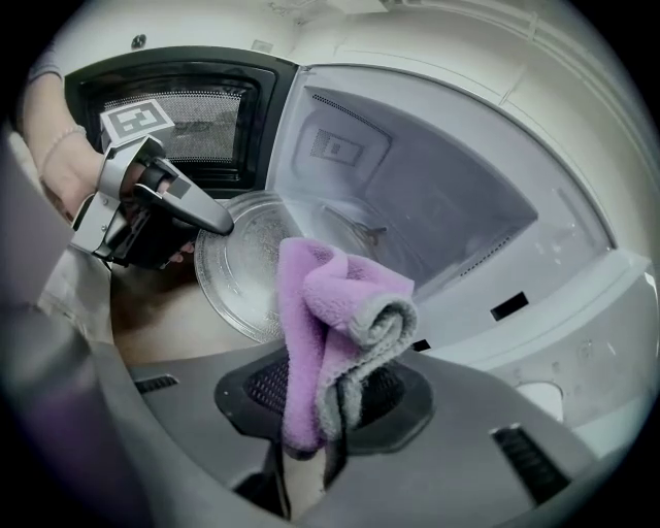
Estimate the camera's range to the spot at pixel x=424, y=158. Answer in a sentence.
The camera sees the spot at pixel x=424, y=158 at a depth of 0.270 m.
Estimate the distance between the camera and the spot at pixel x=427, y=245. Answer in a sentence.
The spot at pixel x=427, y=245 appears at a camera distance of 0.326 m.
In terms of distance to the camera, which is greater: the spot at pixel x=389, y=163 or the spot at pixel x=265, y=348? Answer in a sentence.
Comparing the spot at pixel x=265, y=348 and the spot at pixel x=389, y=163, the more distant object is the spot at pixel x=389, y=163.
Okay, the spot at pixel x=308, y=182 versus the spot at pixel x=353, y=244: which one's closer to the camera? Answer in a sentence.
Looking at the spot at pixel x=308, y=182 and the spot at pixel x=353, y=244, what sits nearer the lens is the spot at pixel x=353, y=244.
